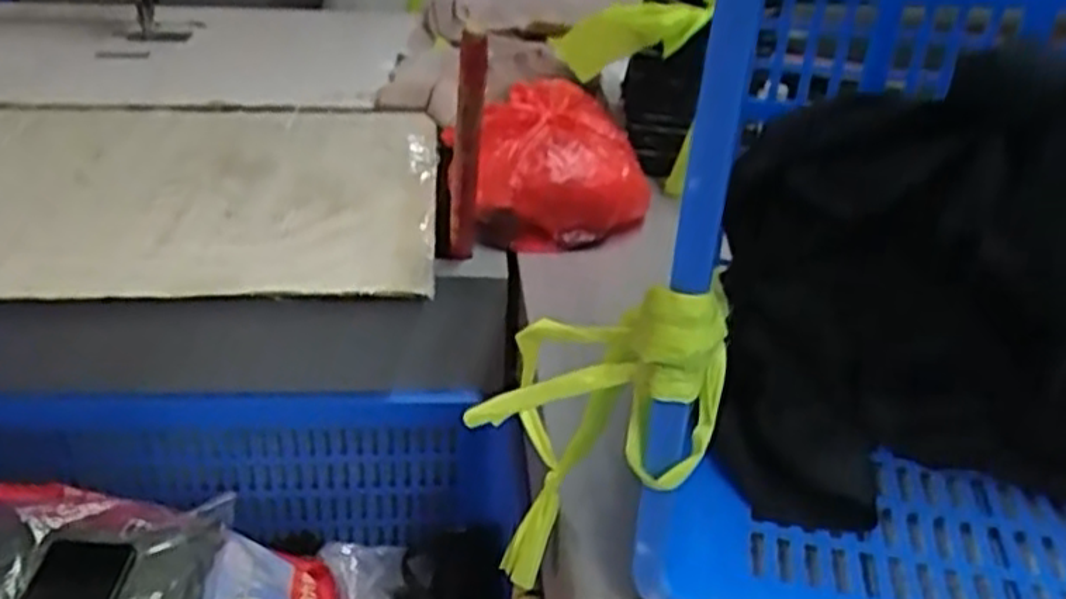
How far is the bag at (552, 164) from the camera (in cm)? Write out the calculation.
Edge pixels: (476, 186), (650, 187)
Real size ≈ 18.5 cm
Size in the image = √((650 - 476)² + (187 - 186)²) = 174 px
Focal length ≈ 880 px
Distance from the camera = focal length · real size / size in the image = 880 · 18.5 / 174 = 93.6 cm
